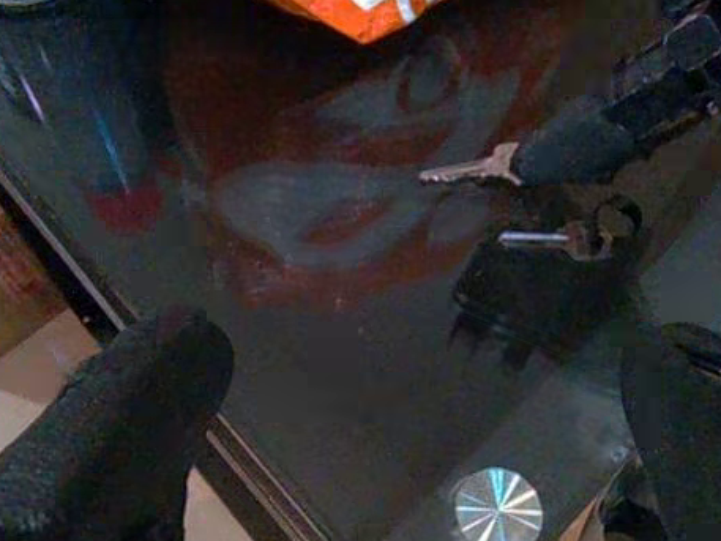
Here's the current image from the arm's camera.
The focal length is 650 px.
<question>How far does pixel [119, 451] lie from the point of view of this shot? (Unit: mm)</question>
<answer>~67mm</answer>
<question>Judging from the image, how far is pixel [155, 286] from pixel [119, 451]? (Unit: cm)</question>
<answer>~18.8cm</answer>
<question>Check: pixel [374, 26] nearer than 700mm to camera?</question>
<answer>yes</answer>
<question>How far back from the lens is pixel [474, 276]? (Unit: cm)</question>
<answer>~24.7cm</answer>
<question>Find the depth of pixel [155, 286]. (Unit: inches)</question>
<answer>~9.7in</answer>
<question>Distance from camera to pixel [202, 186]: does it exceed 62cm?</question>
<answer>no</answer>
